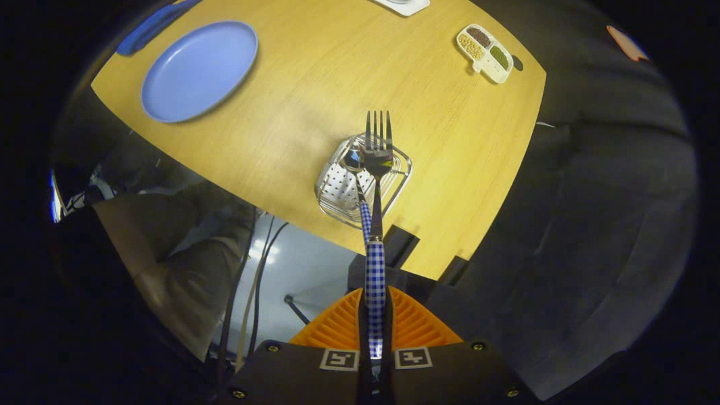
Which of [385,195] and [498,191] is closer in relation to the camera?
[385,195]

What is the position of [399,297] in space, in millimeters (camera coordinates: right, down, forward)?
(24, 69, 124)

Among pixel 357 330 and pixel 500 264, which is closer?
pixel 357 330

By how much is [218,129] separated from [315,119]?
0.147m

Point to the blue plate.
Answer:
(199, 72)

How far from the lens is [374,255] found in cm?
13.9

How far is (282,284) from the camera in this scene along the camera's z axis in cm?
114.7

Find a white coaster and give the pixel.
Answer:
(393, 0)

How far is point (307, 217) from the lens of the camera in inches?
11.98

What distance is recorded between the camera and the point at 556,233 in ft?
1.361

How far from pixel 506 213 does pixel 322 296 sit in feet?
3.754

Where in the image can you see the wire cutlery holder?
(334, 184)

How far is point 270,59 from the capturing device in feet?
0.764

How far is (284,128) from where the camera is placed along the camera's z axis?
268 millimetres

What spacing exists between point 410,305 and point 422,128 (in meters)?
0.290

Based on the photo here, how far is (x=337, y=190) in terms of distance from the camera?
296 mm

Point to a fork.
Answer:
(378, 154)

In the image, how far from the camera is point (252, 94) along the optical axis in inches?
9.59

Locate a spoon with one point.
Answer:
(352, 159)

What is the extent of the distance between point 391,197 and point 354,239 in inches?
3.65

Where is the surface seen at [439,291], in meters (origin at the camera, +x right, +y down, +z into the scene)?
(0.255, 0.342, 0.630)

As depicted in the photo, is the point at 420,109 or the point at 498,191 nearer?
the point at 420,109
